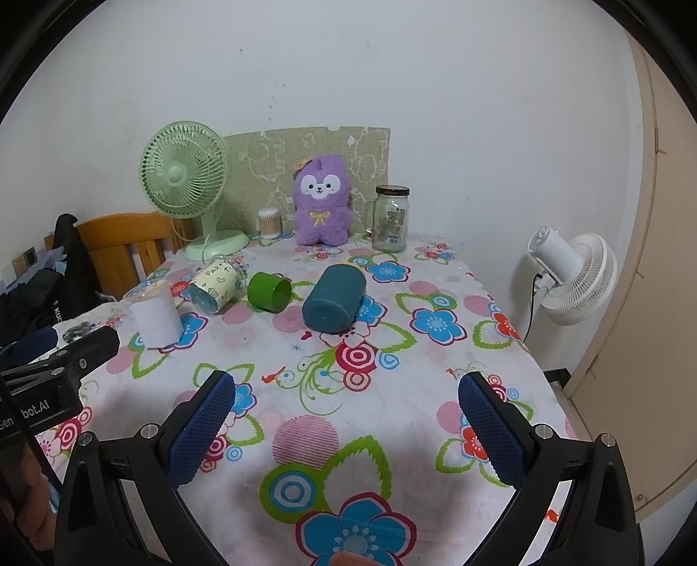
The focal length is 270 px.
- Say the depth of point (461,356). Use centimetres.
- Roughly 29.9 centimetres from the viewpoint.
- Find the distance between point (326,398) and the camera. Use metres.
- Around 0.253 metres.
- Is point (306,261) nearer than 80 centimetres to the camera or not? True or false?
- true
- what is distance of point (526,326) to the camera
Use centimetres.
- Looks like 86.0 centimetres.
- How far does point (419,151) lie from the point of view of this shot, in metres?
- Around 0.592 metres.
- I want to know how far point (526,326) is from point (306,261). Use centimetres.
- About 85.7 centimetres.
